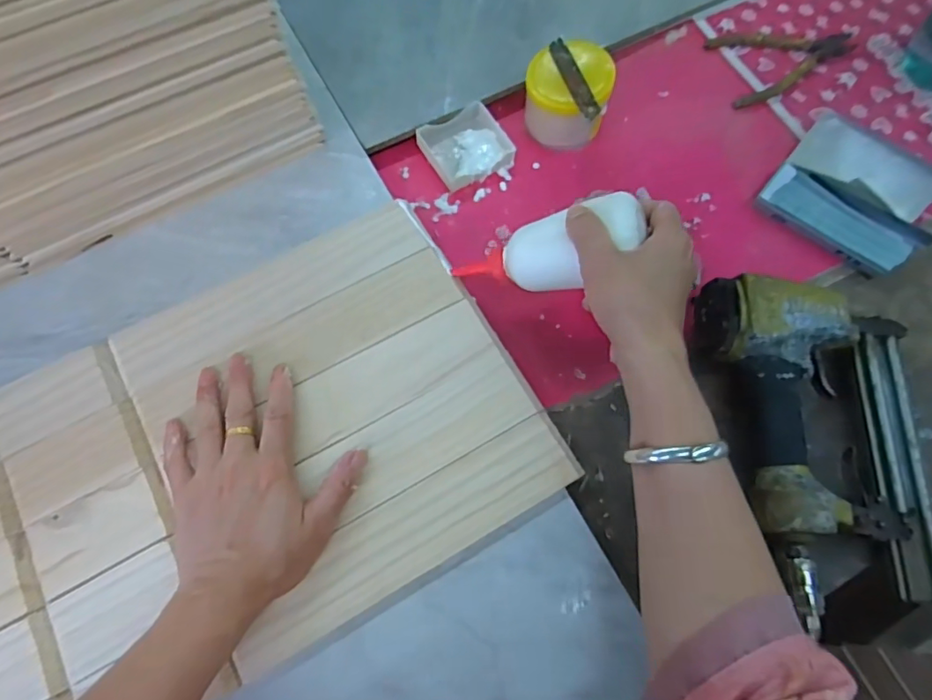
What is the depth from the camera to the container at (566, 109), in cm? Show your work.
Edge pixels: (570, 40), (570, 149)
True size parallel to the image plane ≈ 10.4 cm
Size in the image = 149 − 40 = 109 px
Focal length ≈ 550 px
Distance from the camera = focal length × true size ÷ size in the image = 550 × 10.4 ÷ 109 = 52.5 cm
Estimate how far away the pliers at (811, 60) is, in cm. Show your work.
Edge pixels: (704, 45), (854, 48)
True size parallel to the image plane ≈ 15.7 cm
Size in the image = √((854 − 704)² + (48 − 45)²) = 150 px
Distance from the camera = focal length × true size ÷ size in the image = 550 × 15.7 ÷ 150 = 57.6 cm
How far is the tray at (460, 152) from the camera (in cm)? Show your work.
Edge pixels: (430, 164), (504, 130)
True size parallel to the image plane ≈ 8.0 cm
Size in the image = √((504 − 430)² + (164 − 130)²) = 81 px
Distance from the camera = focal length × true size ÷ size in the image = 550 × 8.0 ÷ 81 = 54.3 cm
